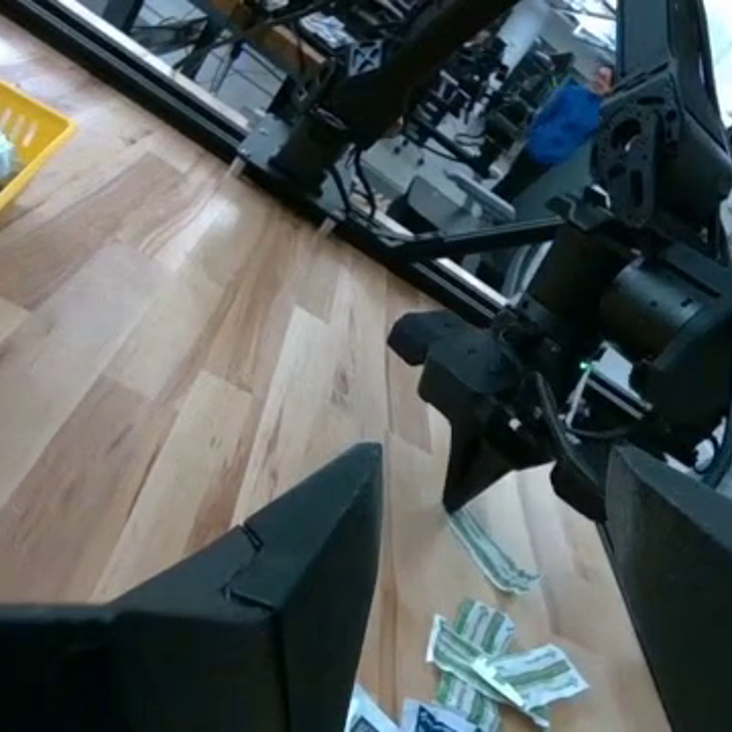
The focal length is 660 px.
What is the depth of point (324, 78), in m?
0.64
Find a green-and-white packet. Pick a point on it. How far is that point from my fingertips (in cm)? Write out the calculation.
Where the fingertips would meet: at (500, 487), depth ≈ 11.0 cm
Green-and-white packet: at (513, 580), depth ≈ 44.1 cm
Ahead = object depth − fingertip depth = 44.1 − 11.0 = 33.1 cm
Right of the fingertips ≈ 3.9 cm
Down from the fingertips ≈ 12.0 cm
Total distance = √(ahead² + right² + down²) = √(33.1² + 3.9² + 12.0²) = 35.4 cm
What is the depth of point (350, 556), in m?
0.08
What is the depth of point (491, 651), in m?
0.37
